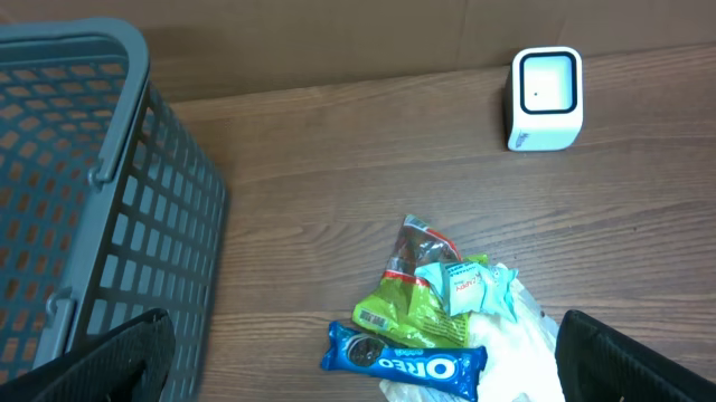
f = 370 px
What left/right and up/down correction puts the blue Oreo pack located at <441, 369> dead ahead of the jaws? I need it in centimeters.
Right: 9 centimeters, then down: 26 centimeters.
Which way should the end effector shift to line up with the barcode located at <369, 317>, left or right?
Right.
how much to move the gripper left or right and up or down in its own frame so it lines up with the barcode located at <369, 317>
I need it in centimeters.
Right: 1 centimeter, then down: 26 centimeters.
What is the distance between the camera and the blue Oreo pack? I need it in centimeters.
39 centimeters.
